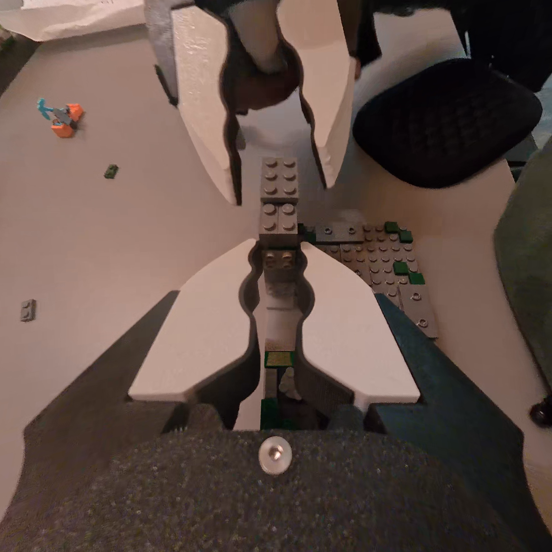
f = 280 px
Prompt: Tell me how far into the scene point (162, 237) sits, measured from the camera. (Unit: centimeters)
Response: 24.3 cm

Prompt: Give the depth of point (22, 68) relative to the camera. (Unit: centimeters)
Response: 35.5 cm

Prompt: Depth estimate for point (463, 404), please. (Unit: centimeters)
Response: 6.3 cm

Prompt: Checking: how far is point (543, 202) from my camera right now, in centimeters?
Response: 19.3 cm

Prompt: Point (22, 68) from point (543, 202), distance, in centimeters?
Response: 59.1 cm

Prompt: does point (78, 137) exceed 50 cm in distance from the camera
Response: no

